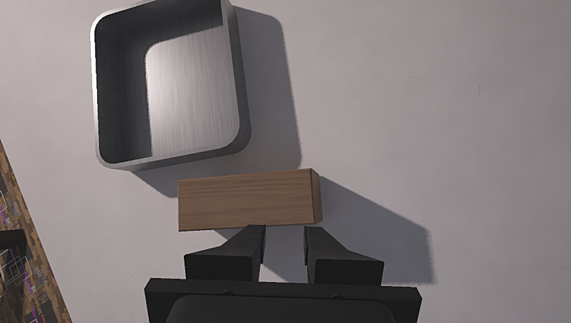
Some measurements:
1. How far does the camera sit from the tray at column 167, row 84, in millimeters?
354
2. The block at column 250, row 200 — depth, in millimeters?
256
3. In the actual world, the block at column 250, row 200 is how far from pixel column 57, row 258, in millimeters?
265
4. I need the actual distance from pixel column 105, row 316 to the tray at column 167, row 84, not the on-screen one. [millimeters]
261
5. Please tell me the depth of pixel column 301, row 135 as seen from the camera. [millimeters]
316
6. Estimate depth: pixel column 57, row 258. [millimeters]
359
7. Which sits further from the lens, pixel column 467, row 75 or pixel column 105, row 316?
pixel column 105, row 316
8. Pixel column 18, row 282 or pixel column 338, row 223, which one's closer?
pixel column 338, row 223
